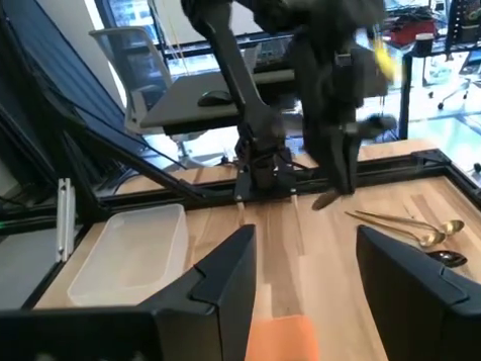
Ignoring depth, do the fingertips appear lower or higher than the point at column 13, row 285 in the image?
higher
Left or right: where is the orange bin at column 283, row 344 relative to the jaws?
left
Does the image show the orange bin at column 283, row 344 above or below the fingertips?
below
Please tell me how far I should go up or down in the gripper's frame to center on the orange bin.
down by 10.1 inches
